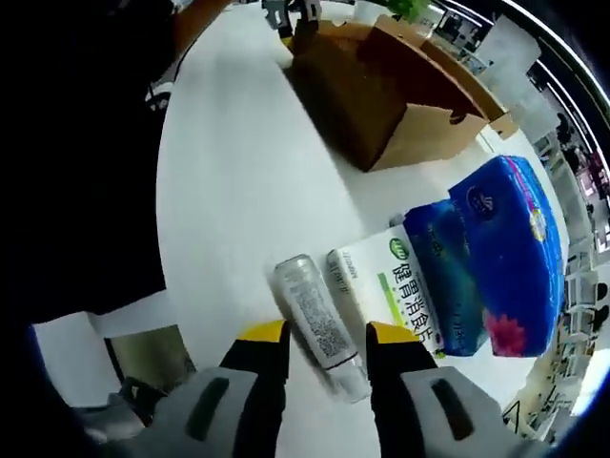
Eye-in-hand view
[INFO] farther of the spot at <467, 198> and the spot at <446, 350>: The spot at <446, 350>.
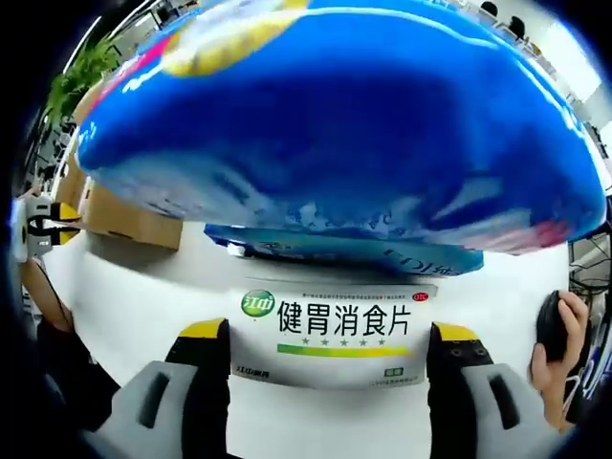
[INFO] farther of the spot at <189, 352> and the spot at <457, 309>: The spot at <457, 309>.
